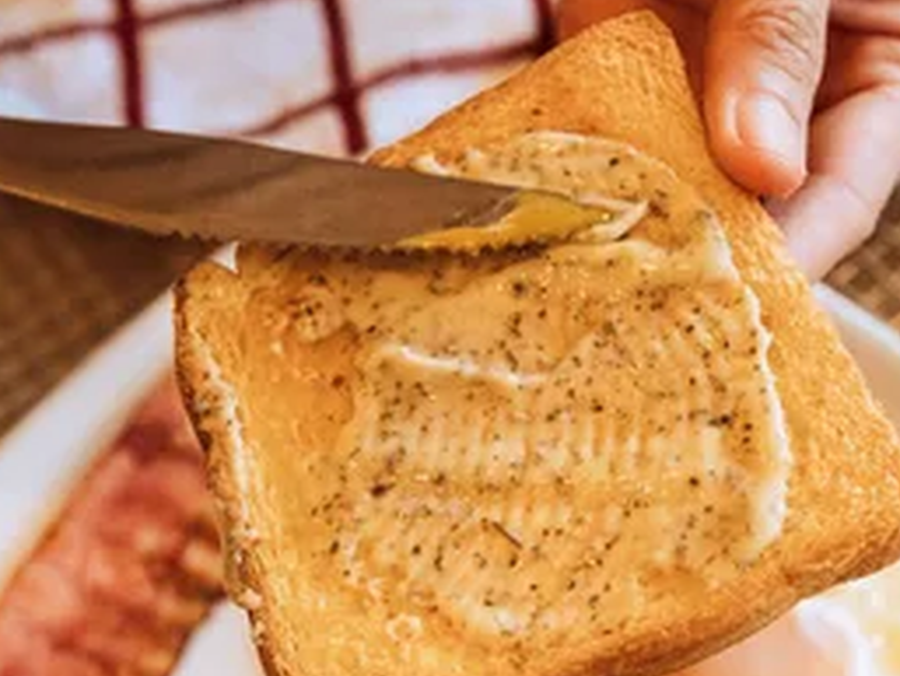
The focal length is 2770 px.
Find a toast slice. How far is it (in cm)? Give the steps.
Location: (541, 667)
Endpoints: (239, 597), (807, 288)
Apparent size = √((807 − 239)² + (597 − 288)²) = 647 px
True size ≈ 10.3 cm
Depth = focal length × true size ÷ apparent size = 2770 × 10.3 ÷ 647 = 44.1 cm
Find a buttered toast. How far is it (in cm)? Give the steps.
Location: (534, 425)
Endpoints: (239, 600), (793, 271)
Apparent size = √((793 − 239)² + (600 − 271)²) = 644 px
True size ≈ 10.2 cm
Depth = focal length × true size ÷ apparent size = 2770 × 10.2 ÷ 644 = 43.9 cm
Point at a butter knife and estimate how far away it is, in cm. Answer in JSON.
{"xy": [229, 183], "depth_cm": 44.9}
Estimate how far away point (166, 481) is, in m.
0.552
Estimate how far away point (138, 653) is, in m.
0.538
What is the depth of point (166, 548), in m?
0.548
